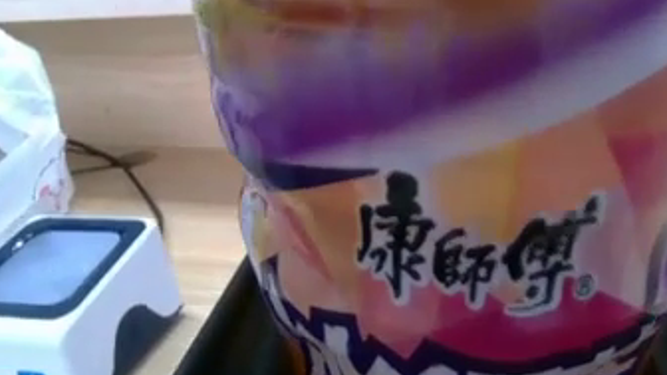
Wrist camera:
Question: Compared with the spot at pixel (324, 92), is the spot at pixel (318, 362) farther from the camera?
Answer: yes

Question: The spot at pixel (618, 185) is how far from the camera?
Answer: 64 millimetres

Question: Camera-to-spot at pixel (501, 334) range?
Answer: 71 millimetres

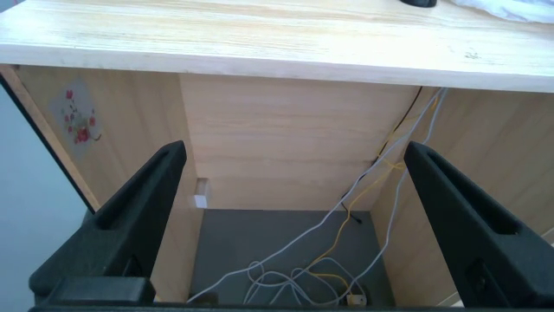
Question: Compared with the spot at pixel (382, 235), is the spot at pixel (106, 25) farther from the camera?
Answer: no

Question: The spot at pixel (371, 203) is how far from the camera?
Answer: 1186 millimetres

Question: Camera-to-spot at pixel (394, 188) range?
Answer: 1037 millimetres

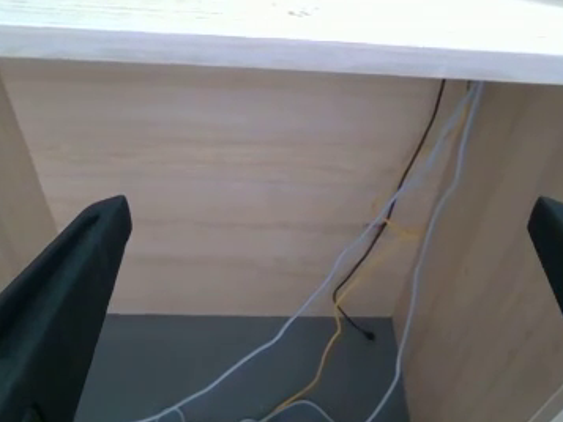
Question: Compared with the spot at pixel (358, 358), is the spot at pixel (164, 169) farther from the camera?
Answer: no

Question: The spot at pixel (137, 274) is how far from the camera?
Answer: 1115 millimetres

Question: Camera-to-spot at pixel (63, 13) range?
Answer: 286 millimetres

